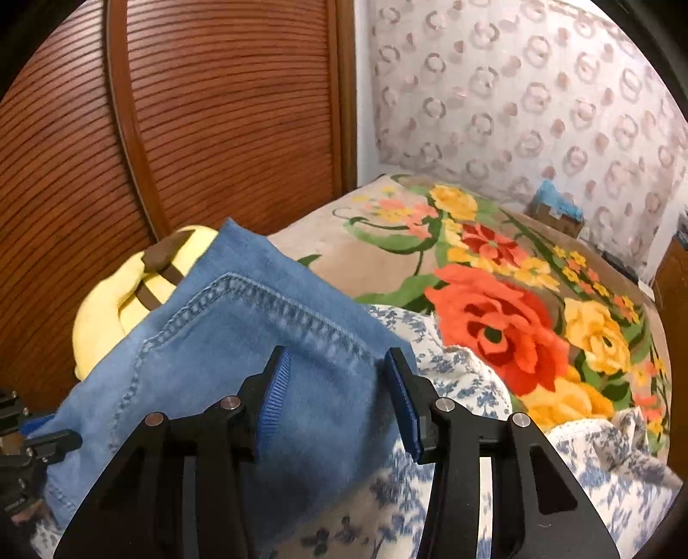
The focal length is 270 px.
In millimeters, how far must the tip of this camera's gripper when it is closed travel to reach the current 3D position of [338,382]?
15

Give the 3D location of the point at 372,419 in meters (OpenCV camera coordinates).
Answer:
(0.017, 0.063, 0.114)

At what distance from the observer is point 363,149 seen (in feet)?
6.180

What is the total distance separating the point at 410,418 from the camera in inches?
3.07

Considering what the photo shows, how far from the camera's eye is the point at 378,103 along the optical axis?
1.556 metres

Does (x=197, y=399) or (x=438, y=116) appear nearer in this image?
(x=197, y=399)

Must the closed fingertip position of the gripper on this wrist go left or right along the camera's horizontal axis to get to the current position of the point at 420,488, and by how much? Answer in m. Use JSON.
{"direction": "right", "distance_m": 0.049}

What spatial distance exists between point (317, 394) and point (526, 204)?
1841mm

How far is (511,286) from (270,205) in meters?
0.758

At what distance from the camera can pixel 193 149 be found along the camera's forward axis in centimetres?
50.4

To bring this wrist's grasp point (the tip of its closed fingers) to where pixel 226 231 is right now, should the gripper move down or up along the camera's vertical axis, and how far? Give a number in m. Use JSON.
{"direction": "up", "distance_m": 0.070}

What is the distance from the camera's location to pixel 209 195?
1.973ft

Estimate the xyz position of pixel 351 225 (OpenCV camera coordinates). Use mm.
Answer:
(43, -168, 738)

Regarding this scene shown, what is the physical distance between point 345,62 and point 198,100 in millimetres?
578

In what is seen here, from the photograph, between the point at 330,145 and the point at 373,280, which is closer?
the point at 373,280

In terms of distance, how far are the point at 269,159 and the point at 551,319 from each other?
913 mm

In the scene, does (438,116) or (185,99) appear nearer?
(185,99)

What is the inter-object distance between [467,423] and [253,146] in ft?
2.526

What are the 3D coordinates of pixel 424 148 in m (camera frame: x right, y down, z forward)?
(0.605, -0.940, 1.587)

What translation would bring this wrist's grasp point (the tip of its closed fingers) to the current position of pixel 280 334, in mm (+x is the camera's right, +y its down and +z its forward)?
(-30, -12, 1)

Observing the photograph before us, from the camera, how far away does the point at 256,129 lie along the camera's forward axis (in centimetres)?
62.3

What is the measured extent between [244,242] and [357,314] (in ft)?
0.251

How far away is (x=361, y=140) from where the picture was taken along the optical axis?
1841mm

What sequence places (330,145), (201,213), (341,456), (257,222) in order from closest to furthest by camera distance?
(341,456), (201,213), (257,222), (330,145)

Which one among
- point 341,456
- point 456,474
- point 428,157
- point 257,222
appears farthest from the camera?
point 428,157

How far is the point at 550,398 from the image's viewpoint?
381mm

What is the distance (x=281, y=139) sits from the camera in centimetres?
70.7
